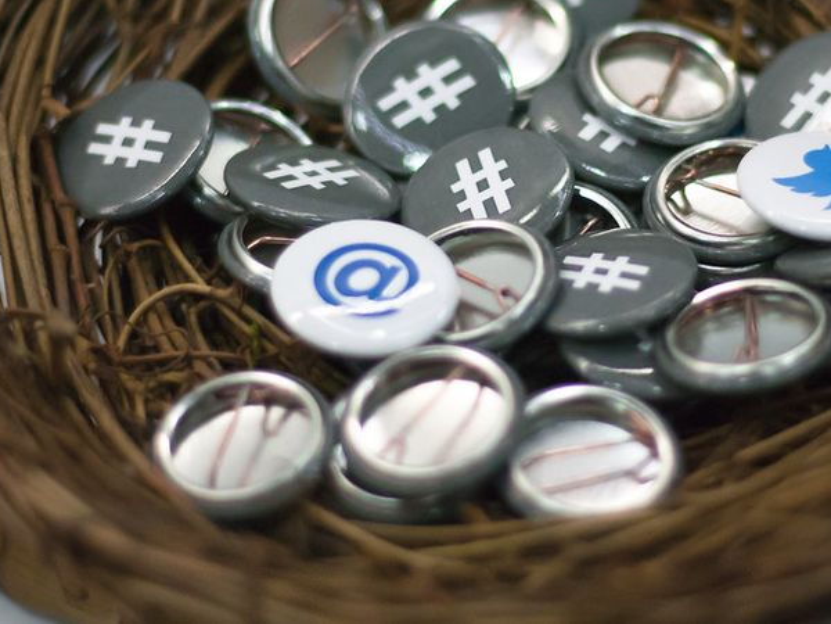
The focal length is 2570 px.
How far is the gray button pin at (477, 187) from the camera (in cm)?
38.3
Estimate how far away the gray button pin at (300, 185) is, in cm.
37.9
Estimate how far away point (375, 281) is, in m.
0.358
